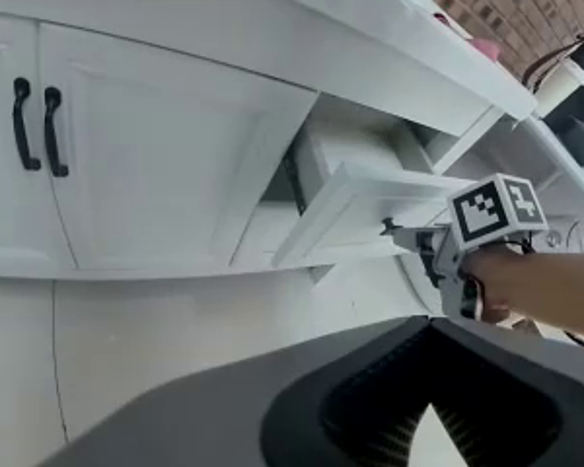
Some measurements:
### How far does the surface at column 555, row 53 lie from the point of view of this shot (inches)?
Approx. 23.7 inches

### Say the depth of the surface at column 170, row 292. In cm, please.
Approx. 79.3 centimetres

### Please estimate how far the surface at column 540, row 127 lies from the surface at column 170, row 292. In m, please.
Approx. 1.042 metres

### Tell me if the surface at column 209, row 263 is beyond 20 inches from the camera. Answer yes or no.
Yes

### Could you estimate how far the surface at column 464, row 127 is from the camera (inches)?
Approx. 16.8 inches

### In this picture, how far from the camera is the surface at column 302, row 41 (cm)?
Approx. 26.9 centimetres

